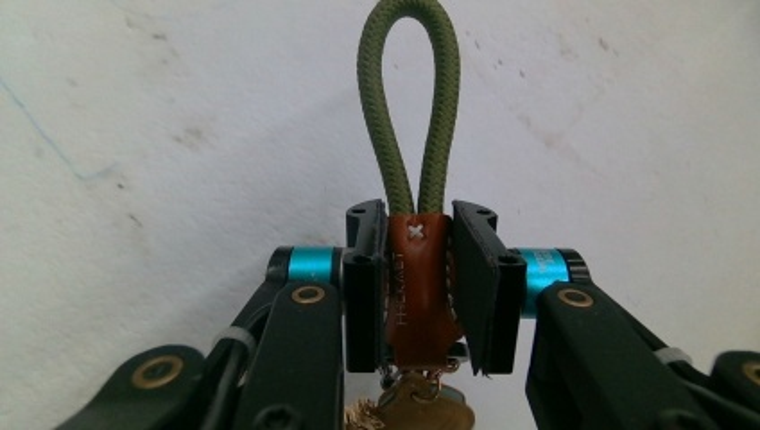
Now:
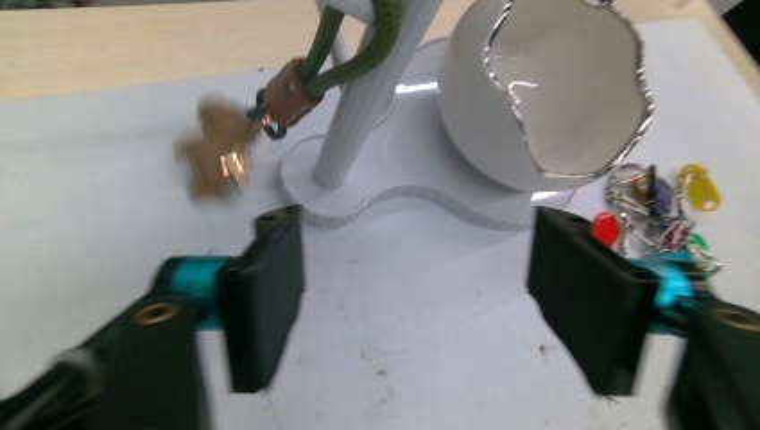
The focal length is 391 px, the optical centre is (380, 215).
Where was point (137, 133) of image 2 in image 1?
out of view
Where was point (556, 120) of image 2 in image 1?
out of view
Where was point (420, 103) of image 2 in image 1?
out of view
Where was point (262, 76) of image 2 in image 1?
out of view
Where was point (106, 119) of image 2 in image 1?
out of view
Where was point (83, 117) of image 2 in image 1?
out of view
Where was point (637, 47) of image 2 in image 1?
out of view
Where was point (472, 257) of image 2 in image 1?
out of view
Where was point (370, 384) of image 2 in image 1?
[147, 50]
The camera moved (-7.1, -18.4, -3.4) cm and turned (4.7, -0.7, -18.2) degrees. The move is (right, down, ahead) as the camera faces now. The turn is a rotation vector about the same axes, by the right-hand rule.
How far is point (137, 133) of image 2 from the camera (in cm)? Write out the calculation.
In image 1: out of view, so can't triangulate
Depth: about 22.4 cm
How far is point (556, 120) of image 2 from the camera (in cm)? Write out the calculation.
In image 1: out of view, so can't triangulate
Depth: about 28.7 cm
